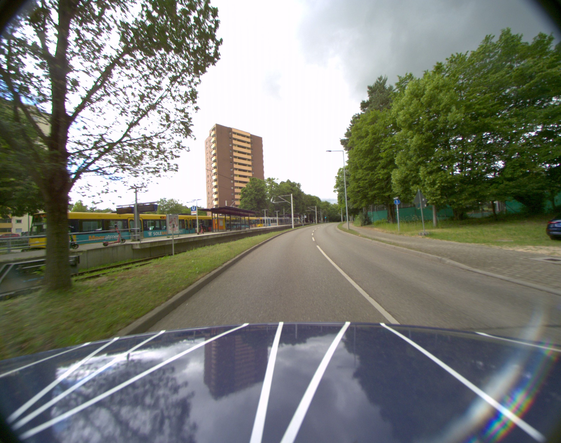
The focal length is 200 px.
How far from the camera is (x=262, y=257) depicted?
9213 millimetres

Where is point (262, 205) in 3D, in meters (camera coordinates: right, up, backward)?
(-6.22, 6.06, -64.20)

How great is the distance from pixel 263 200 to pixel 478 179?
53.1 m

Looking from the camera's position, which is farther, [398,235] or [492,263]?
[398,235]

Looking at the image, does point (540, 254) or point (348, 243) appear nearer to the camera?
point (540, 254)

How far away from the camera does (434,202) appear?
1371cm

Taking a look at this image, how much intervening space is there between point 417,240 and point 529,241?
4.47 metres

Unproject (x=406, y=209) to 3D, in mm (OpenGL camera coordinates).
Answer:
(16557, 1879, -26168)

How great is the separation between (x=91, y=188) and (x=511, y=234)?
18268 millimetres

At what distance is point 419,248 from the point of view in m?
9.12

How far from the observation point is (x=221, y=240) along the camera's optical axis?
22.3 metres

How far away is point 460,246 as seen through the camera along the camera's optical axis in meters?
8.85

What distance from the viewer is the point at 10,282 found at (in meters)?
6.30

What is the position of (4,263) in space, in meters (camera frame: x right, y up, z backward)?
(-10.86, -1.56, -7.72)

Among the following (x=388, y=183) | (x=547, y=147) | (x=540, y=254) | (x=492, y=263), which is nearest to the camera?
(x=492, y=263)

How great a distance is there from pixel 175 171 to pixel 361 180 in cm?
2314

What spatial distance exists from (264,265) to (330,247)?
5085 millimetres

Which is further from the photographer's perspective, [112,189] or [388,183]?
[388,183]

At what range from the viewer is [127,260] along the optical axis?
12.1 m

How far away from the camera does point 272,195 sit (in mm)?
71641

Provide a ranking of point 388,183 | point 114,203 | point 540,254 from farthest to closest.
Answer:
point 388,183, point 540,254, point 114,203

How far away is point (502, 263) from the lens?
5957 millimetres

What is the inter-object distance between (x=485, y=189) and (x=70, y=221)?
29.3 meters
